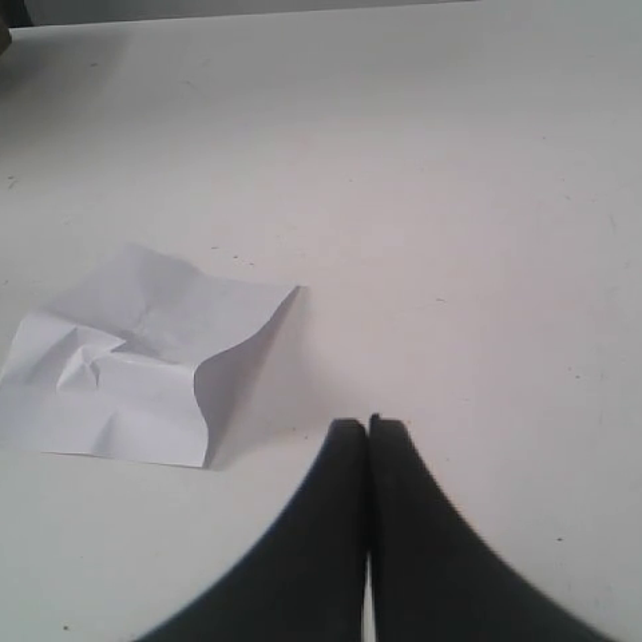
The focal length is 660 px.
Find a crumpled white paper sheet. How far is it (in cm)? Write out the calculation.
Pixel: (135, 353)
Edge pixels: (16, 333), (241, 391)
Size in pixels = sqrt((241 - 16)**2 + (391 - 333)**2) = 232 px
Actual size ~ 10.9 cm
Depth = focal length * actual size / size in pixels = 660 * 10.9 / 232 = 31.0 cm
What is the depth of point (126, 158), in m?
0.466
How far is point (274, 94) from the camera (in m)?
0.529
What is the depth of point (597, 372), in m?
0.301
